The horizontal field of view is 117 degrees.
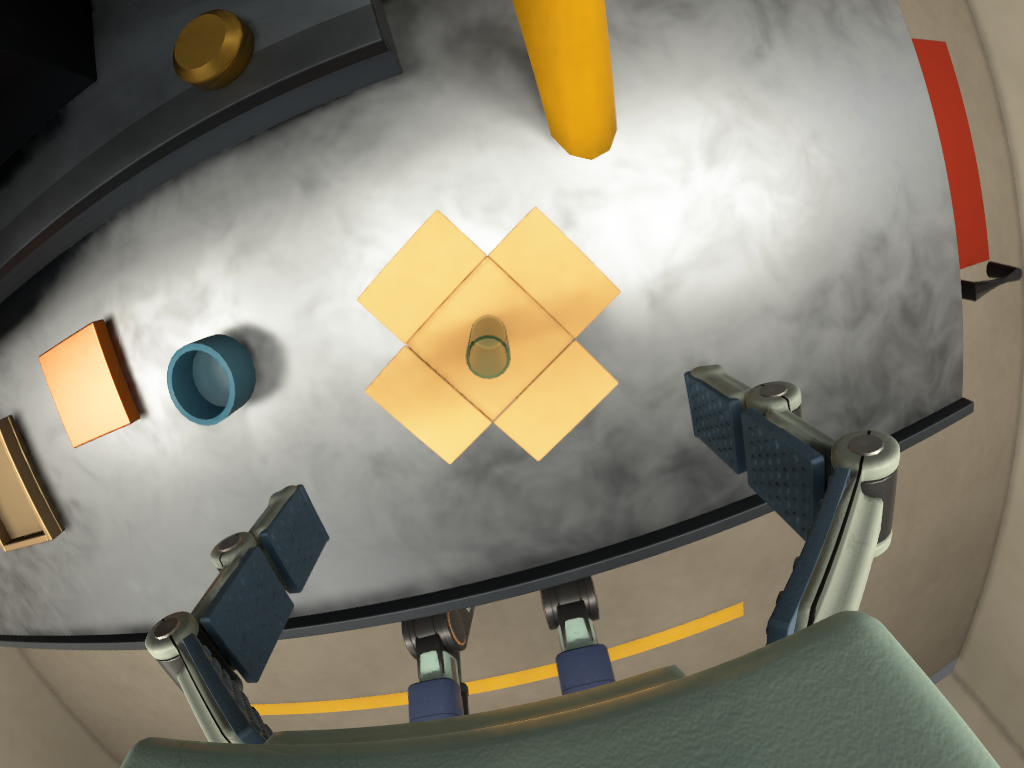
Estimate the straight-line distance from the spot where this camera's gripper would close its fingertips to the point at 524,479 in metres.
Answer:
0.24

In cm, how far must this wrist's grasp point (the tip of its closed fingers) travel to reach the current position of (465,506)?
25.7

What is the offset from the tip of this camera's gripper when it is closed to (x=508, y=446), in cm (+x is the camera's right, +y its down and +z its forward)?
(0.3, 2.3, 23.0)

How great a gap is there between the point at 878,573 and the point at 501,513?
74.25 inches

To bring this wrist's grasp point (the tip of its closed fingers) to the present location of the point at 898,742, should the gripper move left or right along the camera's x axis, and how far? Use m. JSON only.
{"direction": "right", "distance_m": 0.036}

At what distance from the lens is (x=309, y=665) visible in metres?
1.45

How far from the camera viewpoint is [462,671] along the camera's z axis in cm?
146.7

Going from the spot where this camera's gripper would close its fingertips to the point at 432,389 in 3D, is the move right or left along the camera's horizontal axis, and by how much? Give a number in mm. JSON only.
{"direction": "left", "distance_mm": 55}

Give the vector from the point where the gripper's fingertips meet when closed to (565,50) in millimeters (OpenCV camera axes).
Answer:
(36, -218, 74)

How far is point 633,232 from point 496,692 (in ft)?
5.42

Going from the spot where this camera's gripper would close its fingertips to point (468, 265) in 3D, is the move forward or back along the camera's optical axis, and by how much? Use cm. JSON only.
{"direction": "forward", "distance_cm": 18.5}

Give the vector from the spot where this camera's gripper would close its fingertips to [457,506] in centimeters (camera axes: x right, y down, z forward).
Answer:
(-4.0, 7.6, 24.3)

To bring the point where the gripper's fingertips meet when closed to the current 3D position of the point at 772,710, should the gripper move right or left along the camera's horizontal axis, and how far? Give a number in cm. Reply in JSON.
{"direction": "right", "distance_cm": 2.8}

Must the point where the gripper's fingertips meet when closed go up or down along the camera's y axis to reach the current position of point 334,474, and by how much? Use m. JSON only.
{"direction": "down", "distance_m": 0.049}

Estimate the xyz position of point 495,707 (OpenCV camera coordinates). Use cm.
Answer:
(-5.9, 115.2, 152.8)

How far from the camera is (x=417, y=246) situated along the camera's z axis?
13.68 inches

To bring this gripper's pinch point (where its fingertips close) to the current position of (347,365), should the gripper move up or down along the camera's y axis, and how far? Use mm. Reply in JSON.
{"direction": "up", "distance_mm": 41}

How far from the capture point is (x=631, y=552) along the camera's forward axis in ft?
1.34

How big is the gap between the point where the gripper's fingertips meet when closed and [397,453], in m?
0.24

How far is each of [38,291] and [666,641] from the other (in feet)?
5.85
